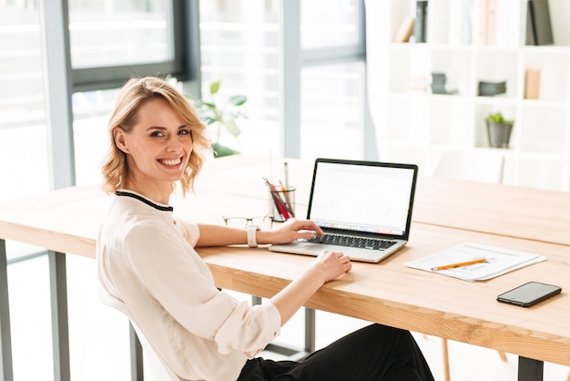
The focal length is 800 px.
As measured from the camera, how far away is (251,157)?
11.9 ft

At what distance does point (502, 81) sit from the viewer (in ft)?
17.7

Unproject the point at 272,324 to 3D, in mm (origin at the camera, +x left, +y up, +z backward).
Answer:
(27, -293, -1743)

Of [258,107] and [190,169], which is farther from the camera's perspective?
[258,107]

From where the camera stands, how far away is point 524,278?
192 cm

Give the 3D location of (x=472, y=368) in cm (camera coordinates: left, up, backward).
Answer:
(-74, -71, -318)

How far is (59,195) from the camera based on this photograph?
9.47 ft

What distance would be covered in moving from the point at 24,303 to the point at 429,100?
3.10m

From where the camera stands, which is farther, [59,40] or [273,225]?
[59,40]

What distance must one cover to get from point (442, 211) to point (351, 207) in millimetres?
470

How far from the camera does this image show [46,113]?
4438 millimetres

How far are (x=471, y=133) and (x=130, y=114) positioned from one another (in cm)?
396

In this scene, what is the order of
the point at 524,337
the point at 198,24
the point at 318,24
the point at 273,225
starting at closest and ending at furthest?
the point at 524,337 < the point at 273,225 < the point at 198,24 < the point at 318,24

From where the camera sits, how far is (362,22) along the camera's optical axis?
6469 mm

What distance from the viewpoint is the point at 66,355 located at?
2.66 m

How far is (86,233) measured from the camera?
2.35 metres

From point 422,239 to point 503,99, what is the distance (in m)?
3.24

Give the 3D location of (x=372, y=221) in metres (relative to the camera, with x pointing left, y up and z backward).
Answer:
(-0.25, -0.09, -2.25)

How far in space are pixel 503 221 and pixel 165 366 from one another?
1216mm

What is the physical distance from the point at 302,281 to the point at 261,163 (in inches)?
67.0

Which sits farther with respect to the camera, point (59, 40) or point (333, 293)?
point (59, 40)

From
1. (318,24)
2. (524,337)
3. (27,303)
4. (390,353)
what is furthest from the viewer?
(318,24)

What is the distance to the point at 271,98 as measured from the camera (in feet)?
19.2
